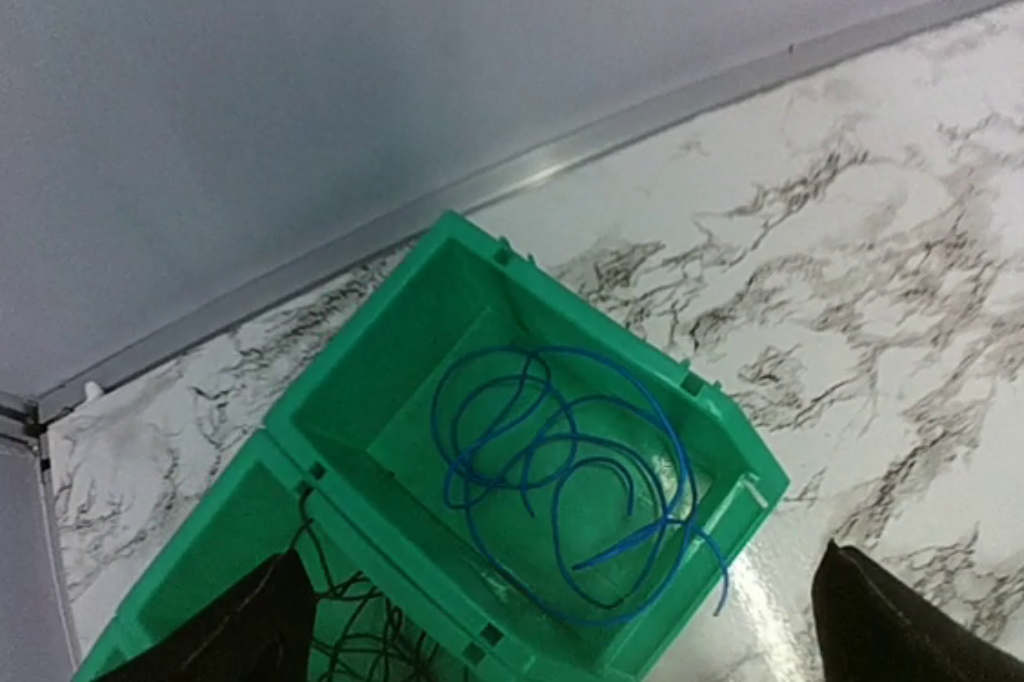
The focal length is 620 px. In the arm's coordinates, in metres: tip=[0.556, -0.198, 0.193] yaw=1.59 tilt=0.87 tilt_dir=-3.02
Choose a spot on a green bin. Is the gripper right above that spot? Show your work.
Green bin: at (355, 339)
Spot straight below the gripper: (611, 563)
Error right in the image ~ -0.094 m
Error up in the image ~ 0.087 m
Image right, in the arm's axes = (cos(yaw), sin(yaw)) = (cos(1.59), sin(1.59)) = (-0.019, 1.000)
Image up, in the arm's axes = (-sin(yaw), cos(yaw)) = (-1.000, -0.019)
Move = error right * image right + error up * image up = -0.094 * (-0.019, 1.000) + 0.087 * (-1.000, -0.019) = (-0.085, -0.096) m
Goal = tip + move = (0.556, -0.198) + (-0.085, -0.096) = (0.471, -0.294) m
Distance to move = sqrt((-0.085)**2 + (-0.096)**2) = 0.128 m
Lined up (within 0.02 m)? 0.128 >= 0.02, so no
